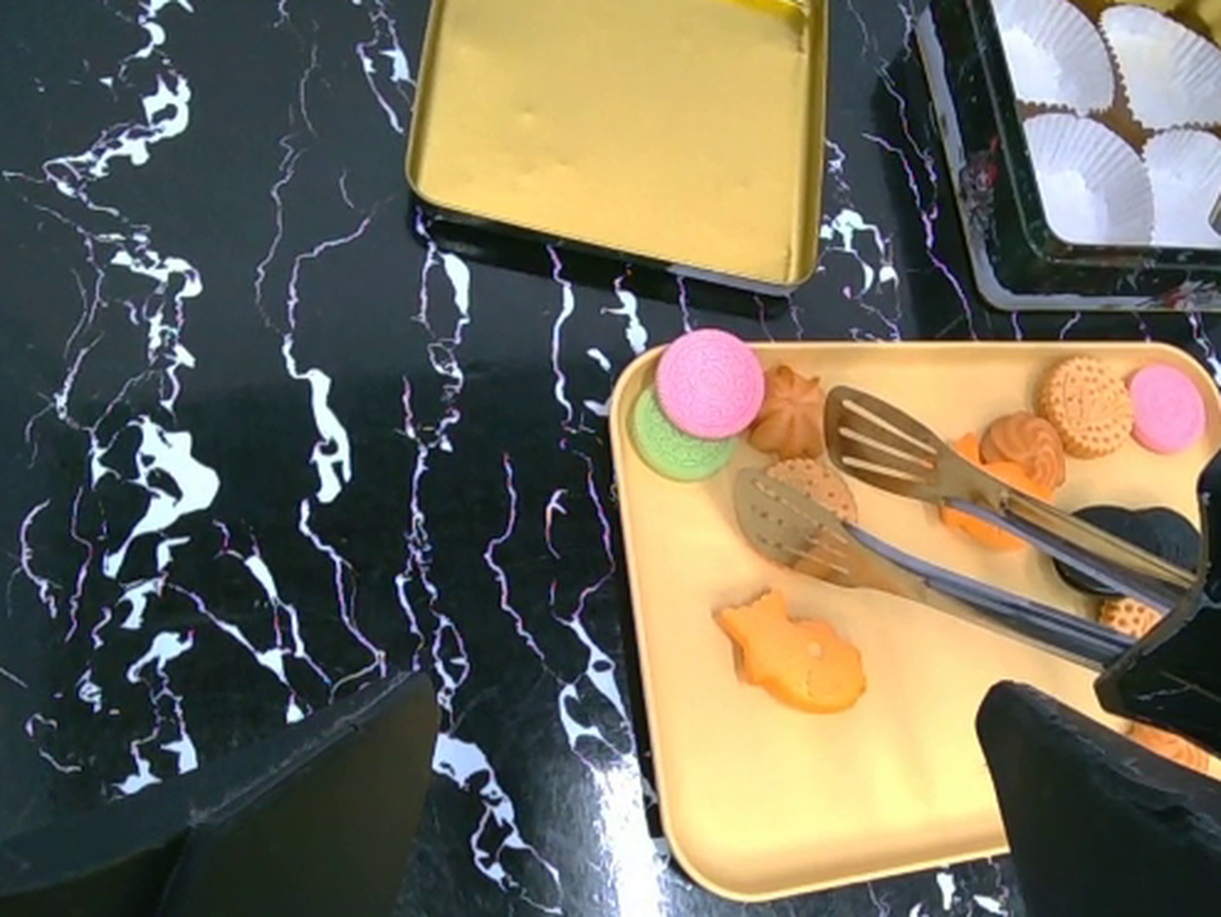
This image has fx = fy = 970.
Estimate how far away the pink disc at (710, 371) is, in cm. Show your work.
Physical span ≈ 4.5 cm
Edge pixels: (710, 329), (710, 438)
Span in pixels = 438 - 329 = 109 px
Depth = focal length * physical span / span in pixels = 970 * 4.5 / 109 = 40.0 cm
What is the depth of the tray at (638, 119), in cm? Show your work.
Physical span ≈ 18.3 cm
Edge pixels: (411, 128), (824, 139)
Span in pixels = sqrt((824 - 411)^2 + (139 - 128)^2) = 413 px
Depth = focal length * physical span / span in pixels = 970 * 18.3 / 413 = 43.0 cm
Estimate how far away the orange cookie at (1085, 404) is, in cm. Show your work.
Physical span ≈ 4.6 cm
Edge pixels: (1057, 365), (1115, 445)
Span in pixels = sqrt((1115 - 1057)^2 + (445 - 365)^2) = 99 px
Depth = focal length * physical span / span in pixels = 970 * 4.6 / 99 = 45.1 cm
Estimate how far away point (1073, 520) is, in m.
0.339
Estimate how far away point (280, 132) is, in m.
0.380
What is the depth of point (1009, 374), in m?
0.451
